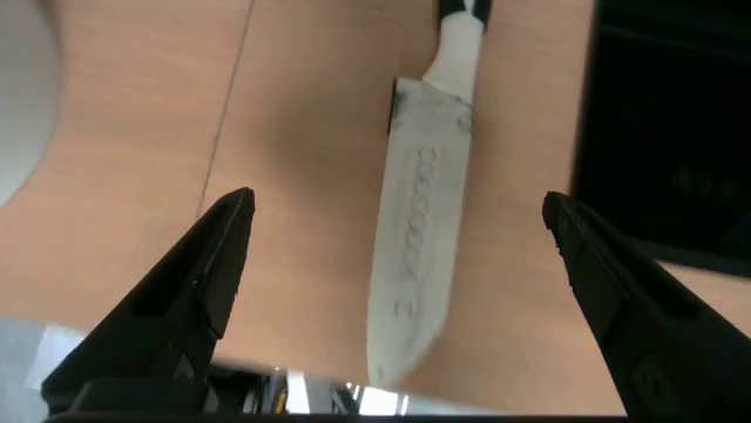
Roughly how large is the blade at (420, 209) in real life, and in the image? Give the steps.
True size ~ 14.7 cm
Edge pixels: (399, 377), (436, 87)
Size in the image = sqrt((436 - 399)**2 + (377 - 87)**2) = 292 px
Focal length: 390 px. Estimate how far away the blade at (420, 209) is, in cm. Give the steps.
Distance from the camera = focal length * true size / size in the image = 390 * 14.7 / 292 = 19.6 cm
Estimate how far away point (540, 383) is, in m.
0.195
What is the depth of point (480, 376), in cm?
19.4
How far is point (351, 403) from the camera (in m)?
0.192
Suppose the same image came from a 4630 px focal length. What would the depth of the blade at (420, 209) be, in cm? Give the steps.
Distance from the camera = focal length * true size / size in the image = 4630 * 14.7 / 292 = 233.1 cm
